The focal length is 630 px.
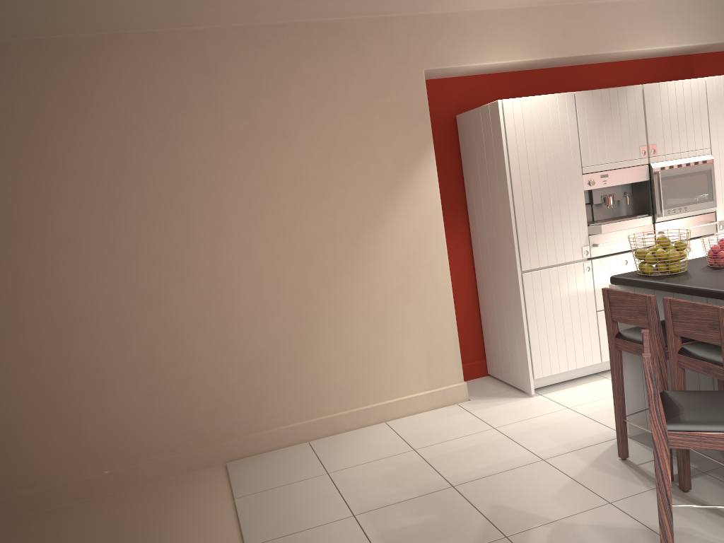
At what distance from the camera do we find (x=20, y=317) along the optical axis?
404 centimetres

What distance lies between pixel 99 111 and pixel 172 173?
60 centimetres

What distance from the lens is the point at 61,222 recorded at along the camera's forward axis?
4069mm

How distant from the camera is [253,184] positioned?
441 centimetres

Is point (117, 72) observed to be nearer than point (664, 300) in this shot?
No

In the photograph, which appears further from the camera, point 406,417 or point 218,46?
point 406,417

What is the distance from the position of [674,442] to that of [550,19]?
378 centimetres

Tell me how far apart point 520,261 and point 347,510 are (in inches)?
89.0

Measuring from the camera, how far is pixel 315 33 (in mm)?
4458

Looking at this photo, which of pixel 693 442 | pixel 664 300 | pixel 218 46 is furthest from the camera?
pixel 218 46

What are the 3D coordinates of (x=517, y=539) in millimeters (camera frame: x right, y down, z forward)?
(748, 1311, 3021)

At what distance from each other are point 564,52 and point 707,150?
144 cm

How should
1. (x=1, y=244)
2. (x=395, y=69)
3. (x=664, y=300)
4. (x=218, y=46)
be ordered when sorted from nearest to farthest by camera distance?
(x=664, y=300), (x=1, y=244), (x=218, y=46), (x=395, y=69)

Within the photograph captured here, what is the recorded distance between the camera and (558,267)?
483cm

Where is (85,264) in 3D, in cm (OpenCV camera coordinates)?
(-182, -2, 413)

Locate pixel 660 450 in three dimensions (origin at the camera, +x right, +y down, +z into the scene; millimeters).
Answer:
(1098, 672, 2304)

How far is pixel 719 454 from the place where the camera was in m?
3.56

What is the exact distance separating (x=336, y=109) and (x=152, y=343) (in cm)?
209

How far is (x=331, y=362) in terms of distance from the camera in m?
4.67

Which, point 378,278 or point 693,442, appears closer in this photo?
point 693,442

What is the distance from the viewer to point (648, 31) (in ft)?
17.3

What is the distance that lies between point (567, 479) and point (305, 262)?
224 centimetres

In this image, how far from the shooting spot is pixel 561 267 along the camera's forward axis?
484 centimetres
